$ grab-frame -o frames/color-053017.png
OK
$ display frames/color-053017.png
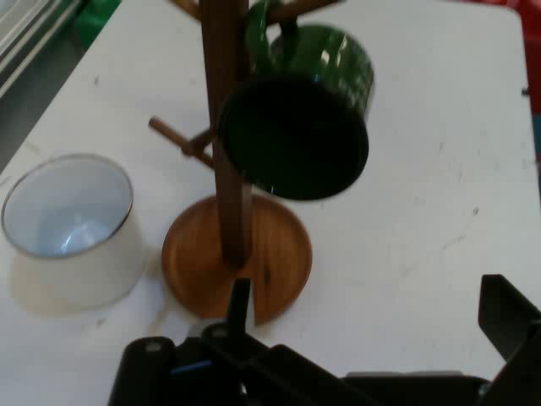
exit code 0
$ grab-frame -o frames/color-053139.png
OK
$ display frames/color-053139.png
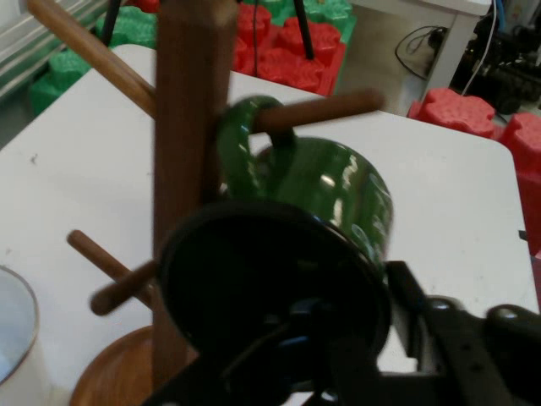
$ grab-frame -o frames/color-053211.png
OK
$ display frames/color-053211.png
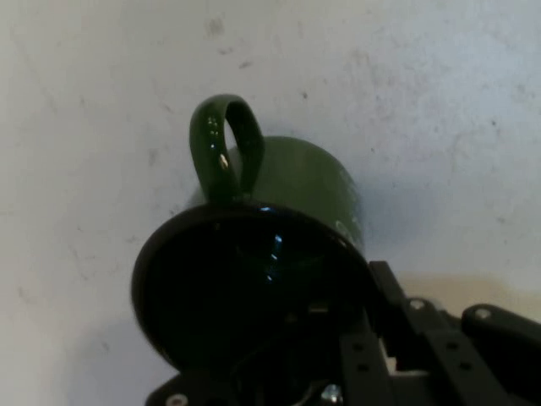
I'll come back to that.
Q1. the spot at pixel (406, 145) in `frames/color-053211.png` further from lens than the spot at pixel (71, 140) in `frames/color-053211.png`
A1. no

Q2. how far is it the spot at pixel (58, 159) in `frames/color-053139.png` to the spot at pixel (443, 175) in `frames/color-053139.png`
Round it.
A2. approximately 48 cm

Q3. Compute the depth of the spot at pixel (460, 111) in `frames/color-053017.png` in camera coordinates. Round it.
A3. approximately 67 cm

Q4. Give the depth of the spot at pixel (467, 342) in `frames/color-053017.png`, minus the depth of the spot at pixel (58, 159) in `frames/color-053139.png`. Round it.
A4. -12 cm

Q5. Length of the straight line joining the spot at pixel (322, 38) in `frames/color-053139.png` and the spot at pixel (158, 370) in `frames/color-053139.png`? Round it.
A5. approximately 89 cm

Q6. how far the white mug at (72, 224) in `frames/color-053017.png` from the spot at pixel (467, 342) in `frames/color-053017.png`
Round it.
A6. approximately 40 cm

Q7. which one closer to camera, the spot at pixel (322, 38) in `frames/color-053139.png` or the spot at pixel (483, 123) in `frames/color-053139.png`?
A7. the spot at pixel (483, 123) in `frames/color-053139.png`

